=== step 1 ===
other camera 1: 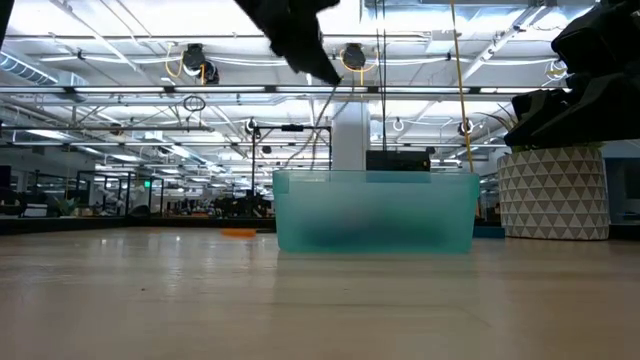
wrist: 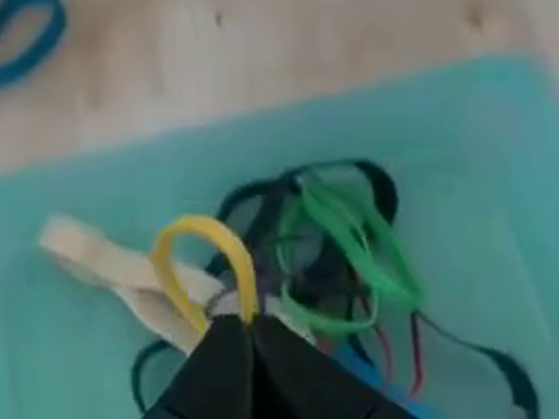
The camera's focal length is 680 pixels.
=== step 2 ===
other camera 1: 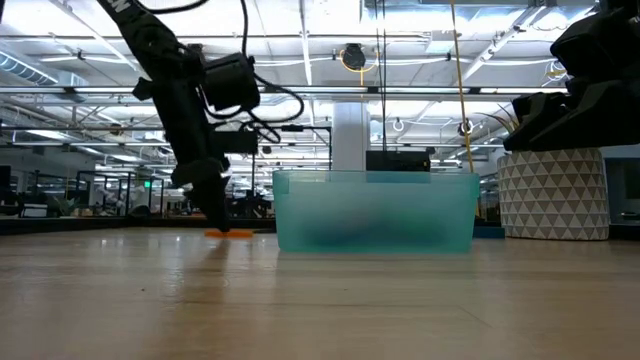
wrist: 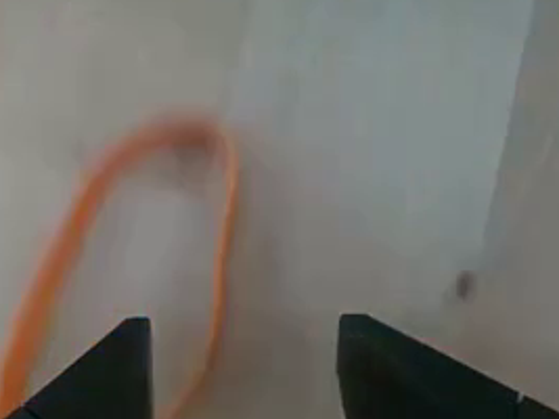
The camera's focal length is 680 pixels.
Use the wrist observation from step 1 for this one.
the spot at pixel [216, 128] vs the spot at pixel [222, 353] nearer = The spot at pixel [222, 353].
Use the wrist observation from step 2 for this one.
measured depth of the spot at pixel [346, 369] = 0.10 m.
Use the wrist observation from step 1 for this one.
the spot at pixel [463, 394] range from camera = 0.29 m.
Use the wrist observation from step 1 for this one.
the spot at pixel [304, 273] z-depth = 0.28 m.
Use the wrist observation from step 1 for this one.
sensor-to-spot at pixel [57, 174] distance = 0.33 m.
